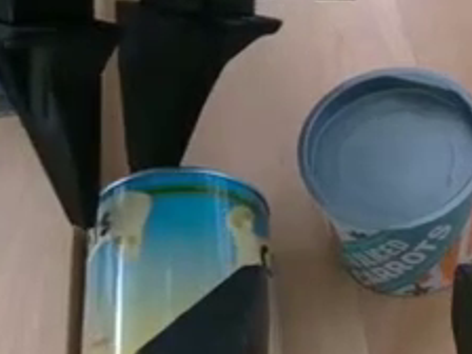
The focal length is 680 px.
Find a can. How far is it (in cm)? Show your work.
Position in the image: (397, 150)
Opposite edges: (394, 70), (394, 293)
Apparent size = 293 - 70 = 223 px
Physical size: about 8.2 cm
Depth = focal length * physical size / apparent size = 680 * 8.2 / 223 = 25.0 cm
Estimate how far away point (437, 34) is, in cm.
32.6
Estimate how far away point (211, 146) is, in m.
0.320
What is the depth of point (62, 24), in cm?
18.4
